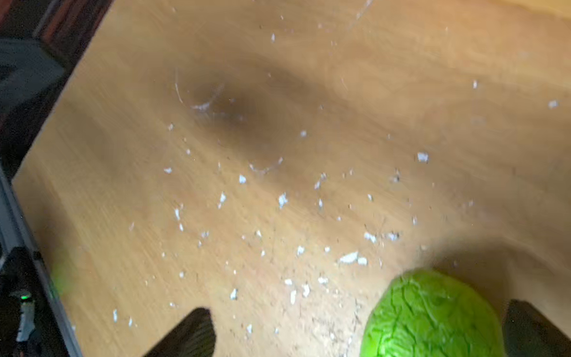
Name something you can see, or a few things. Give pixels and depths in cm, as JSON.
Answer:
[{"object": "apple", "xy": [433, 350], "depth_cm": 13.1}]

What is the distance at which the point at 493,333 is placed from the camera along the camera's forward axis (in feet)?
0.436

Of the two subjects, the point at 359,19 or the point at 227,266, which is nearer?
the point at 359,19

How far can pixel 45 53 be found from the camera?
0.166 metres

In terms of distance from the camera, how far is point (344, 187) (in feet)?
0.775

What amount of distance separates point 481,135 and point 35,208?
572mm

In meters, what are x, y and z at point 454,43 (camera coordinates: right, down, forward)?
(0.118, -0.089, 0.200)

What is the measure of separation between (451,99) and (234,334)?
0.230 metres

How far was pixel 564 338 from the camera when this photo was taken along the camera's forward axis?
70mm

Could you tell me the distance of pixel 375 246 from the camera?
214 mm

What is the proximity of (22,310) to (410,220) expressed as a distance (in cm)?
43.5

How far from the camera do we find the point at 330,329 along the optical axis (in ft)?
0.740

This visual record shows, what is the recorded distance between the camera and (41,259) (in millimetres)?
485

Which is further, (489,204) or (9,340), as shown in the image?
(9,340)

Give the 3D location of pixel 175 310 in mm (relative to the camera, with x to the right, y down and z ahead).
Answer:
(-90, 104, 321)

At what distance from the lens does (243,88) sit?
1.062 ft

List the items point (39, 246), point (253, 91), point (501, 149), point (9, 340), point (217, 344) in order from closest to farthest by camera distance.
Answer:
point (501, 149), point (217, 344), point (253, 91), point (9, 340), point (39, 246)

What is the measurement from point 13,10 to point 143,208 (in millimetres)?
414
